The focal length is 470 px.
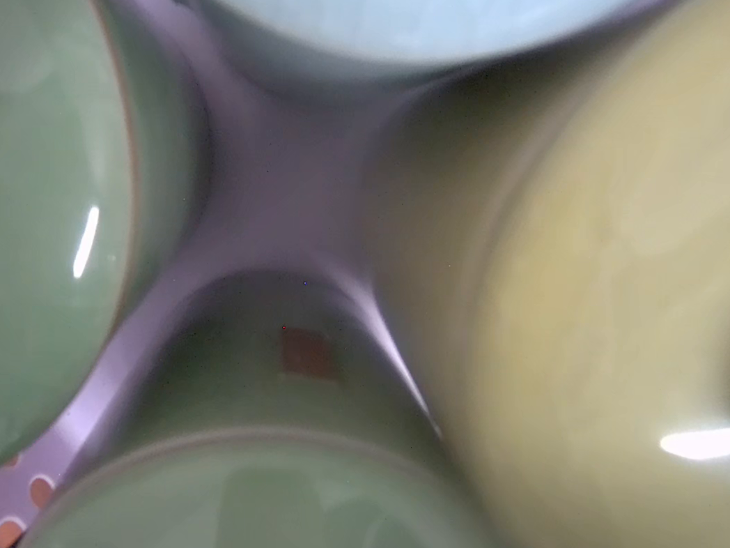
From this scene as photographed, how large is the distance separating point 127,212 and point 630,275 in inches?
2.02

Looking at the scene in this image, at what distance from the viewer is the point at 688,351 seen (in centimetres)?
5.2

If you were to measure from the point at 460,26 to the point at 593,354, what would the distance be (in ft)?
0.10

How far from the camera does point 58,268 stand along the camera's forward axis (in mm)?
44

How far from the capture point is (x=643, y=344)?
51 mm

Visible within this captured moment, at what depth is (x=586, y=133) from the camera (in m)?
0.05

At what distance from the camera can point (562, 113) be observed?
0.05m

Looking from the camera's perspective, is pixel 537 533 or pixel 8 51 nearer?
pixel 8 51

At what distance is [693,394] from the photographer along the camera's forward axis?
0.05 m

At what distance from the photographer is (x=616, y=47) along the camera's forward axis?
0.05 metres

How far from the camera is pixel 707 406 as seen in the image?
0.05 m

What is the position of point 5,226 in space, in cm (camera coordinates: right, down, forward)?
(-3.6, -0.4, 4.1)

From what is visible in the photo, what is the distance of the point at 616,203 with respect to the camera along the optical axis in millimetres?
50

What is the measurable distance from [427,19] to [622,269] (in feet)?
0.09

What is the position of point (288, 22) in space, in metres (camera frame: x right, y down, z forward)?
(-0.007, -0.022, 0.042)

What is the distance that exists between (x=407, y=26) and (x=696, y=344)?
3.9 cm

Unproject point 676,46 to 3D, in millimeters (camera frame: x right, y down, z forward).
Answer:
(27, -19, 49)
